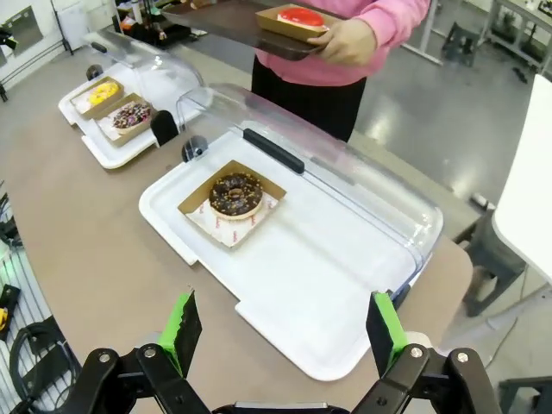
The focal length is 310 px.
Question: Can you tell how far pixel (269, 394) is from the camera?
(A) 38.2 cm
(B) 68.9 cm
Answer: A

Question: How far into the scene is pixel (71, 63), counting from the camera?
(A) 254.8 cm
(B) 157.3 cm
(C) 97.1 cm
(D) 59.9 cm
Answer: A

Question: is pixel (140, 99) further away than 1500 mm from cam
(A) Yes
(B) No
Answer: B

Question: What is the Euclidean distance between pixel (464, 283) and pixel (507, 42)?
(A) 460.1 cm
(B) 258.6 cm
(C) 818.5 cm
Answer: A

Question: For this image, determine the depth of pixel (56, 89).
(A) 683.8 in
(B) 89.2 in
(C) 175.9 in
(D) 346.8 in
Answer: B

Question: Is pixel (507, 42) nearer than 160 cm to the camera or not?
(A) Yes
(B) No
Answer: B

